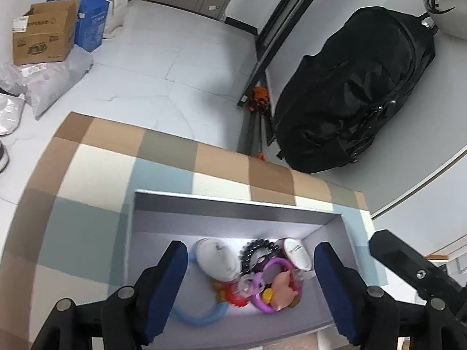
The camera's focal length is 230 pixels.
If the robot picked up the checked cloth located at (100, 196), it would carry it to the white round case located at (218, 258) by moving it to the right in the frame.
the black backpack located at (355, 91) is the destination; in depth from the camera, the checked cloth located at (100, 196) goes farther
Pushing the black backpack located at (355, 91) to the white round case located at (218, 258) moves it, in depth from the camera, closer
The horizontal direction the grey open box located at (235, 213) must move in the image to reach the checked cloth located at (100, 196) is left.
